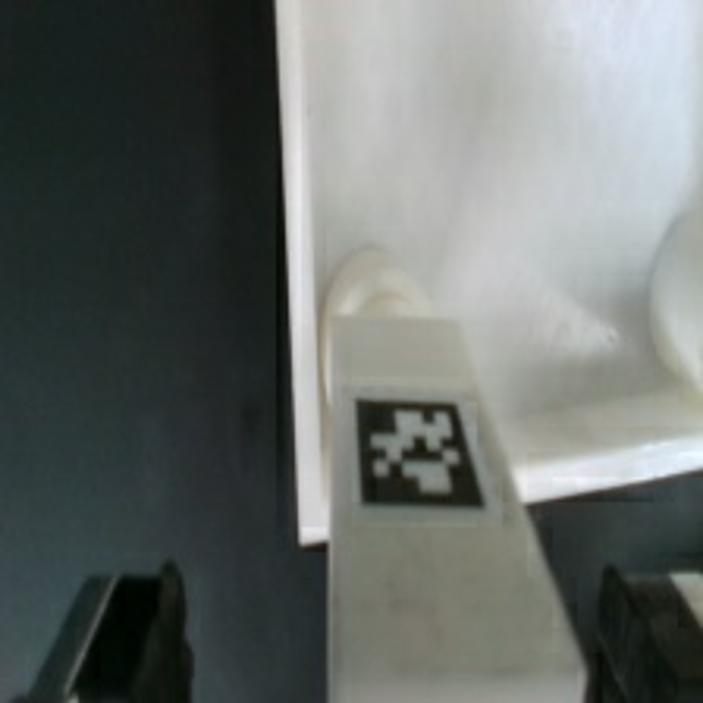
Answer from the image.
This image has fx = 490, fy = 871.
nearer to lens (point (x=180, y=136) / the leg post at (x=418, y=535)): the leg post at (x=418, y=535)
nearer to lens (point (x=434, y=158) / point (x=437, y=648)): point (x=437, y=648)
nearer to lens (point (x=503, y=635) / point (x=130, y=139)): point (x=503, y=635)
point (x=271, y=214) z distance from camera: 6.0 inches
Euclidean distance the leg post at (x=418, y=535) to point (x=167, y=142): 4.3 inches
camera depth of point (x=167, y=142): 5.8 inches
